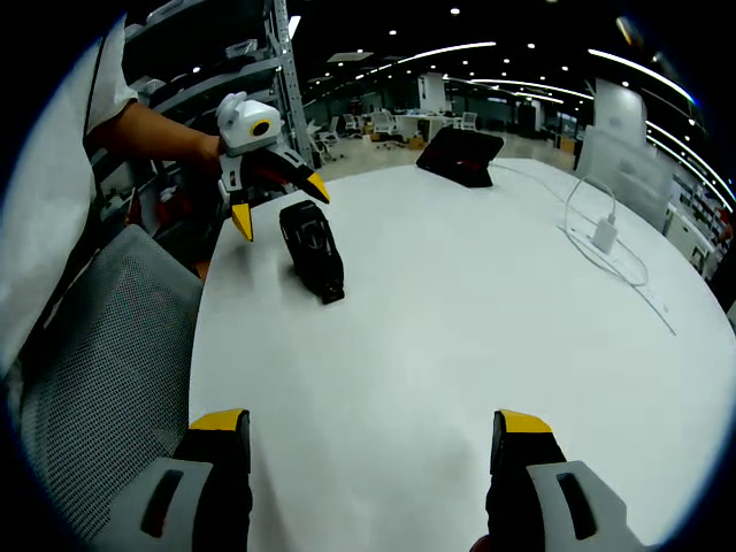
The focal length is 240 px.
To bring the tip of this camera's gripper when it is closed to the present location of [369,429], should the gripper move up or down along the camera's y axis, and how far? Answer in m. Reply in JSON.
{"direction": "down", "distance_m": 0.034}

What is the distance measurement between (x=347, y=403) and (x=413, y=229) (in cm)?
25.4

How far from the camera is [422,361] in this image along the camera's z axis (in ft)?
0.613

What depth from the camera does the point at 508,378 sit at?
0.164 m

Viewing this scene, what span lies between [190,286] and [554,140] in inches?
259.31

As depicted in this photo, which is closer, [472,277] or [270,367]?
[270,367]

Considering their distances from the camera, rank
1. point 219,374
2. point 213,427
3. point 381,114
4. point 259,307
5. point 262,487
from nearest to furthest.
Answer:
point 213,427, point 262,487, point 219,374, point 259,307, point 381,114

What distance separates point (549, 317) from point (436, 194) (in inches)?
12.49

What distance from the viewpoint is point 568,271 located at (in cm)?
24.5

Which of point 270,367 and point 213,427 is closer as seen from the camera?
point 213,427

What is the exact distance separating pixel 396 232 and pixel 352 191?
0.204 m

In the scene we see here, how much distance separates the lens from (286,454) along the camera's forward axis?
0.137m

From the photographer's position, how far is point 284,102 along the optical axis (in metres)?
1.009

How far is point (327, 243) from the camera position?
9.05 inches

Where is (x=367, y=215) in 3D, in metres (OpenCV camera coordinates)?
(-0.007, -0.124, 0.382)

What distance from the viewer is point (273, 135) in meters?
0.249

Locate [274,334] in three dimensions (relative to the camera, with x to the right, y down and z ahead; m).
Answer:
(-0.094, 0.041, 0.221)

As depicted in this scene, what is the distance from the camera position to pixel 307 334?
218 mm

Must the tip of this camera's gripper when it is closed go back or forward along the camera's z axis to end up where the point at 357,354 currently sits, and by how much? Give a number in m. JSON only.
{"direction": "forward", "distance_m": 0.072}

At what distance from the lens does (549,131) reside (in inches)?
138.22

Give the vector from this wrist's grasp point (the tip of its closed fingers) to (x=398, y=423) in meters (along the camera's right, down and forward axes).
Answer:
(0.015, 0.031, 0.027)

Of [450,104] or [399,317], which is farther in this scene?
[450,104]

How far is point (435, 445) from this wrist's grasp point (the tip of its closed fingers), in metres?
0.058

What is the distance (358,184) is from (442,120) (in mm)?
4101

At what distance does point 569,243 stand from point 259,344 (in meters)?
0.455

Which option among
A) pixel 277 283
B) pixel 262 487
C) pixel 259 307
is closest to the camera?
pixel 262 487

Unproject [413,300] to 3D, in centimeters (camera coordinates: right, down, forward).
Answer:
(4.1, 0.9, 23.7)
